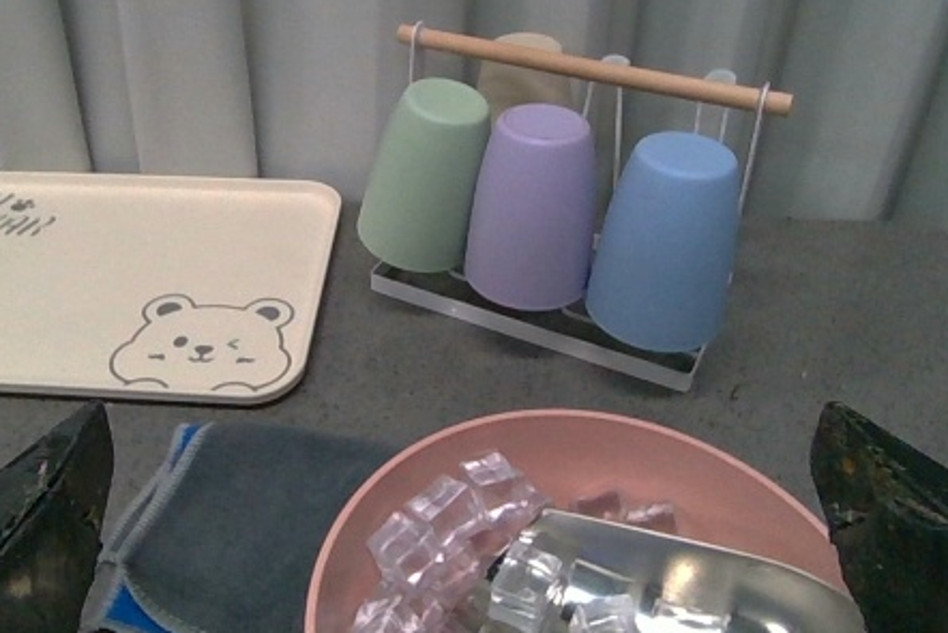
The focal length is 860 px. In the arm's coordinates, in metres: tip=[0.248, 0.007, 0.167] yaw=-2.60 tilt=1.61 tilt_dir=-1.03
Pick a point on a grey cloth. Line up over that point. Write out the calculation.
Grey cloth: at (258, 533)
Going straight down, the gripper lands: below the picture
Error right in the picture ≈ -0.073 m
Error up in the picture ≈ 0.225 m
Picture right, in the arm's axes = (cos(yaw), sin(yaw)) = (cos(-2.60), sin(-2.60)) = (-0.857, -0.516)
Picture up, in the arm's axes = (-sin(yaw), cos(yaw)) = (0.516, -0.857)
Move = error right * picture right + error up * picture up = -0.073 * (-0.857, -0.516) + 0.225 * (0.516, -0.857) = (0.179, -0.155) m
Target = tip + move = (0.248, 0.007) + (0.179, -0.155) = (0.427, -0.148) m
Distance to move = sqrt(0.179^2 + (-0.155)^2) = 0.237 m
Lined up before moving (within 0.02 m)? 0.237 >= 0.02, so no
